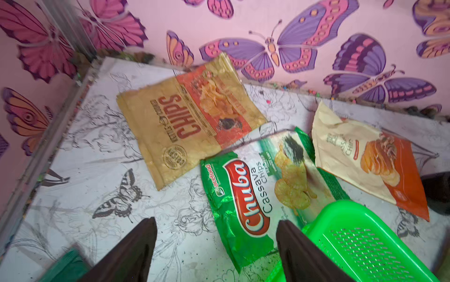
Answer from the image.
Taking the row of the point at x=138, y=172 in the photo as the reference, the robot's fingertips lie below it.
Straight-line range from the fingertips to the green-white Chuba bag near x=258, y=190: 244 mm.
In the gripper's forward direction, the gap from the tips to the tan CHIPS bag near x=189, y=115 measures 275 mm.
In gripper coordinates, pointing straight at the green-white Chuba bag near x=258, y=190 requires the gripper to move down.
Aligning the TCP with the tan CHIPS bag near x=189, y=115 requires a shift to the left.
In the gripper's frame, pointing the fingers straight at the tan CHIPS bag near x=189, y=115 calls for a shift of 62 mm to the left and 28 mm down.
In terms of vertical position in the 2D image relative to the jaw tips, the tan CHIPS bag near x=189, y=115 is further up.
